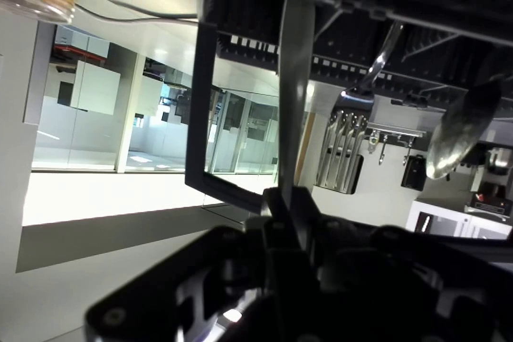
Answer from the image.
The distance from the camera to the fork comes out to 22 cm.
